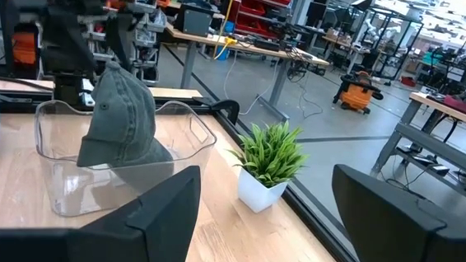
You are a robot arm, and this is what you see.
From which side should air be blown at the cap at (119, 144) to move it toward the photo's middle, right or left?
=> Left
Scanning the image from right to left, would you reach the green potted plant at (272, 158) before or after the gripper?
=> Before
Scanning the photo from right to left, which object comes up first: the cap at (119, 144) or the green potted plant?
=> The green potted plant
